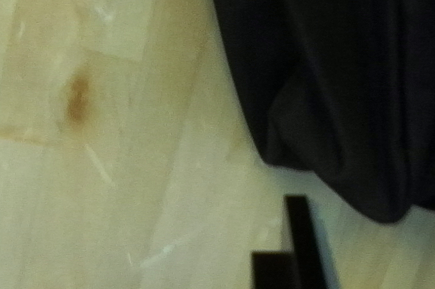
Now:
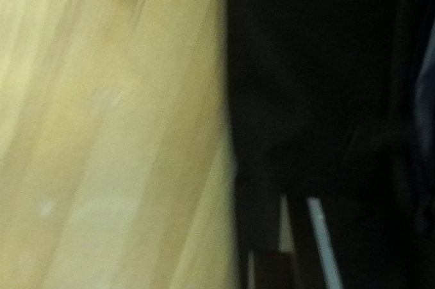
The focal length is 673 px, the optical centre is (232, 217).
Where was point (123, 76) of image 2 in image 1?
out of view
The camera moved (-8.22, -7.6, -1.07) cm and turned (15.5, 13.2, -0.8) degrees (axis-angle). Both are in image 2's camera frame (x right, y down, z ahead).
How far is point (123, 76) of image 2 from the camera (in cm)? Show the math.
Same point in image 1: out of view, so can't triangulate
Depth by eye ≈ 25.0 cm
